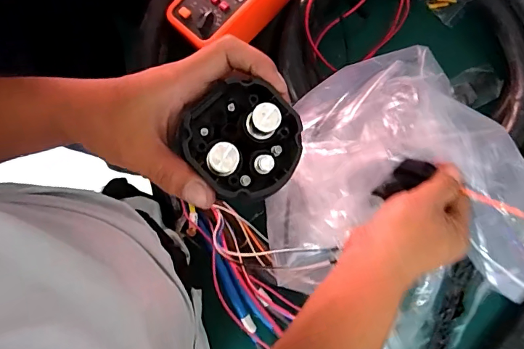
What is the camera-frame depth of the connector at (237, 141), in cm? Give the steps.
Opposite edges: (202, 95), (285, 185)
Physical size parallel to the image plane ~ 7.5 cm
Apparent size = sqrt((285 - 202)**2 + (185 - 95)**2) = 122 px
Focal length ~ 410 px
Depth = focal length * physical size / apparent size = 410 * 7.5 / 122 = 25.2 cm
